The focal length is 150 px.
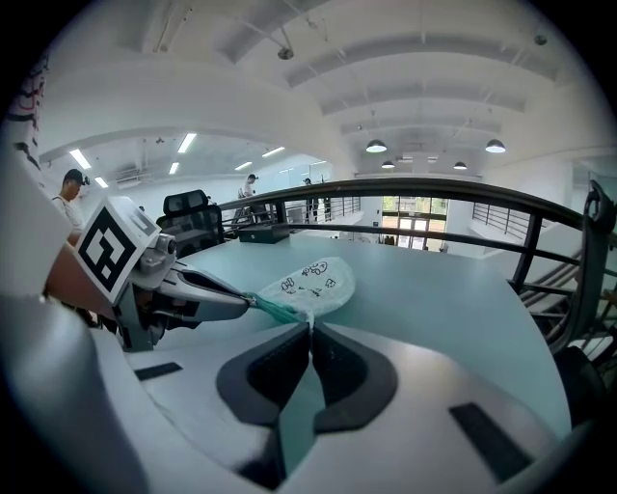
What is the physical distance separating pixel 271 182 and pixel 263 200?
533.0 cm

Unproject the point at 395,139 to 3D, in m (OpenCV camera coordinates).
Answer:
(3.315, -4.275, 4.367)

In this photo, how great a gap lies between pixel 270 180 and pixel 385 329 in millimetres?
6361

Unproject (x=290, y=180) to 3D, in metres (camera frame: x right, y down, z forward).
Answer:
(-0.777, -2.748, 5.475)

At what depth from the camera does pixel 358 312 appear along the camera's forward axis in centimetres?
25.0

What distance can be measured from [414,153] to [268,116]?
578.7 cm

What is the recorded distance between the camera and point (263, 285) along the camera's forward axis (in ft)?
1.20

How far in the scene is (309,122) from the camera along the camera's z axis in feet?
11.07

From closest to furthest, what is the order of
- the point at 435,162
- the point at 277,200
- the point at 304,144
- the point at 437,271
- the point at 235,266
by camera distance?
the point at 437,271 → the point at 235,266 → the point at 277,200 → the point at 304,144 → the point at 435,162

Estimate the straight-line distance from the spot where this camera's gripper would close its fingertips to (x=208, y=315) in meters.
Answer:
0.11

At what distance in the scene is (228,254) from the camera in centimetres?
61.5

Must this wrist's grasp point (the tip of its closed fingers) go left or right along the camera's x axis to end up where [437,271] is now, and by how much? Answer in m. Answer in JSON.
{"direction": "right", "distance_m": 0.368}

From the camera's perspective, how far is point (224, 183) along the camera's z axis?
497.4 cm

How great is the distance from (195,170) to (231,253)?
576.8 cm

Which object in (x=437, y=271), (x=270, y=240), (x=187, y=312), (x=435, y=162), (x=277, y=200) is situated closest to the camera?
(x=187, y=312)

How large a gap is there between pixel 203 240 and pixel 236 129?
7.764 ft

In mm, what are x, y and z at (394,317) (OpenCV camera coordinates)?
(150, 121, 224)

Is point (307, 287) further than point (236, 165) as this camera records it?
No

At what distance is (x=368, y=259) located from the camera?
458 mm

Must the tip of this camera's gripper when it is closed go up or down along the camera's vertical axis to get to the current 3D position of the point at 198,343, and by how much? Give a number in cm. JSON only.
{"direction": "down", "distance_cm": 11.1}

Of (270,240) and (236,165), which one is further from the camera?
(236,165)

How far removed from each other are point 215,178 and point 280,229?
5851 millimetres

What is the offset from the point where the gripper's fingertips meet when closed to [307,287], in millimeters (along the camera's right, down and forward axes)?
(2, 12, 143)

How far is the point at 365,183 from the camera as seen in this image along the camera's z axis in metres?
0.59

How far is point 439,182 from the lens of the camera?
429 mm

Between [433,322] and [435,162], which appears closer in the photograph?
[433,322]

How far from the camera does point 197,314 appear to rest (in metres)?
0.12
